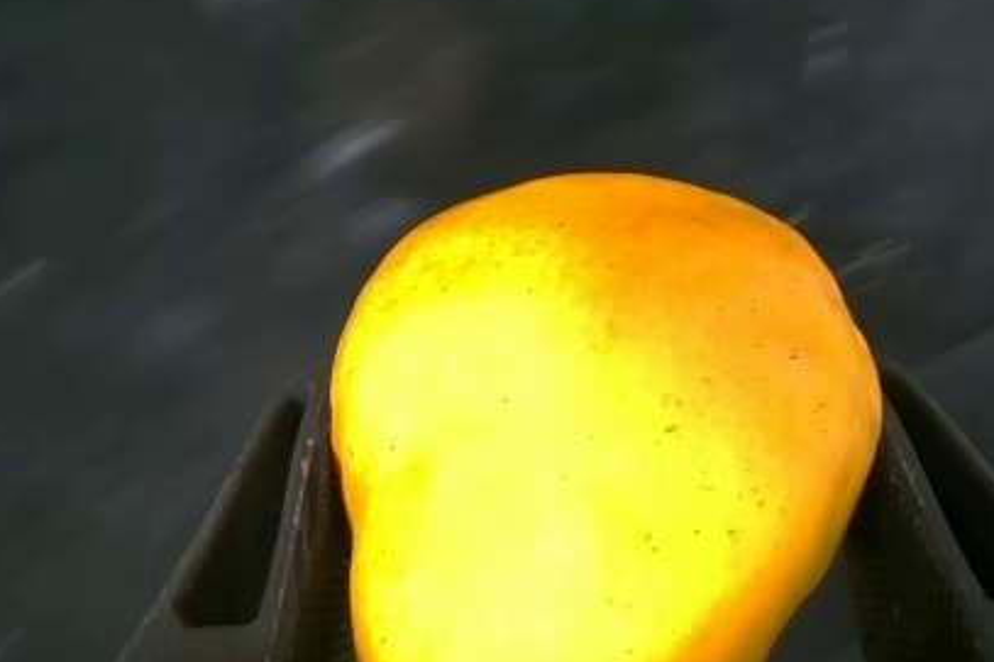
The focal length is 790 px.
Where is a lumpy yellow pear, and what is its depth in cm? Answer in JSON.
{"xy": [609, 394], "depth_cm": 7.6}
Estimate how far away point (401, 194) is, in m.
0.171
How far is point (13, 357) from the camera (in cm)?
16.8
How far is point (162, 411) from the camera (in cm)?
17.8
